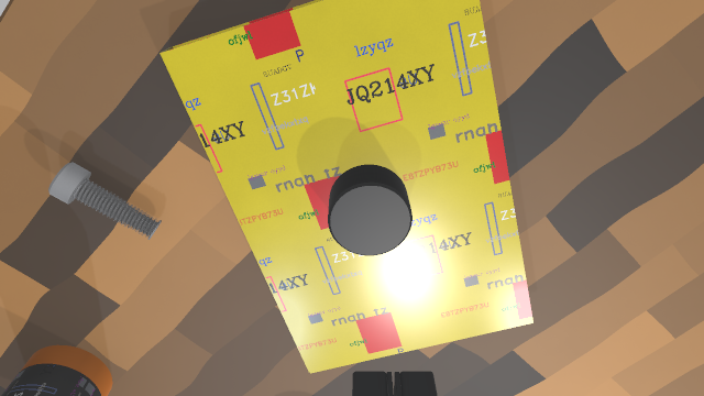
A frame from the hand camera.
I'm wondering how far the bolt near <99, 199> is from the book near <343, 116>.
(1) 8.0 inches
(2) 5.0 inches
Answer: (2)
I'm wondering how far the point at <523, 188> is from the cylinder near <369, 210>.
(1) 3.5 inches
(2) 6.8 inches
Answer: (1)
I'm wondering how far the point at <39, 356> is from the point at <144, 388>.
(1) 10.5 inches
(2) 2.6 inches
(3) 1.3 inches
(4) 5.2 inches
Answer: (2)
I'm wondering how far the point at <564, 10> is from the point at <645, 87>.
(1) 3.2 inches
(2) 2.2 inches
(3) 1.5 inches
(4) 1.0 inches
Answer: (2)
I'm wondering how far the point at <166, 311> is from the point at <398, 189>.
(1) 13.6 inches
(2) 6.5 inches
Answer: (2)
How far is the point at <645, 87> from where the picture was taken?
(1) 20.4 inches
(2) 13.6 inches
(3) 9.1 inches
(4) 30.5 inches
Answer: (3)
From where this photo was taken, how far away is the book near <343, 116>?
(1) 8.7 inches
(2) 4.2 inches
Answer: (1)
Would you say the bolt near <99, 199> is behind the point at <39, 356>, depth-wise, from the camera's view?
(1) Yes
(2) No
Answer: (2)
